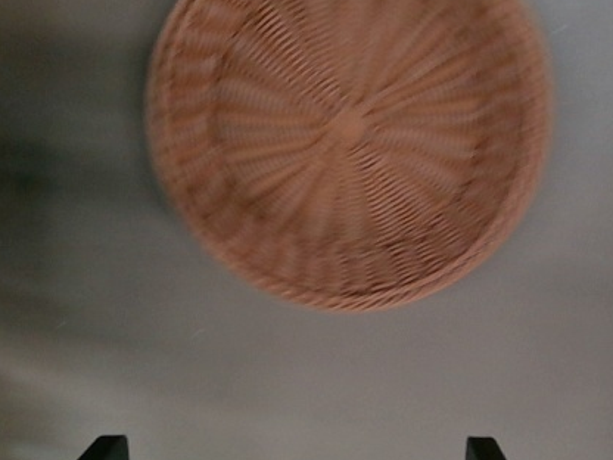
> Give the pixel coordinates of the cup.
no cup in this image
> Check which of the spot at x=227, y=273 and the spot at x=520, y=59 is farther from the camera.
spot at x=227, y=273
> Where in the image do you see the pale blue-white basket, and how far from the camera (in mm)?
not in frame
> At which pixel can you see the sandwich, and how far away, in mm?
not in the image
> At which pixel can you see the empty basket, and how far away, in mm?
x=348, y=108, 459 millimeters
> The spot at x=55, y=342 further away than the spot at x=305, y=227? Answer yes or no.
yes
